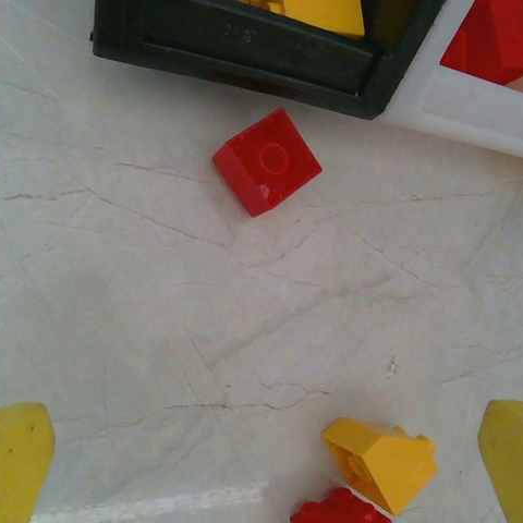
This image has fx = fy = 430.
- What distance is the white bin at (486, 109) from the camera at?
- roughly 20.2 centimeters
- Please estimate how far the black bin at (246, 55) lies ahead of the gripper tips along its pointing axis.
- roughly 10.6 centimeters
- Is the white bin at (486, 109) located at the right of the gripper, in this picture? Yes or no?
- yes
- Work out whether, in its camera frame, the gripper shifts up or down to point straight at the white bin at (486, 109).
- up
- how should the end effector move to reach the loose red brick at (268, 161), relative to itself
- 0.2 centimeters to the right, 3.3 centimeters up, 10.7 centimeters forward
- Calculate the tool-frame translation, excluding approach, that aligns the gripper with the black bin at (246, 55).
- 0.6 centimeters to the left, 7.2 centimeters up
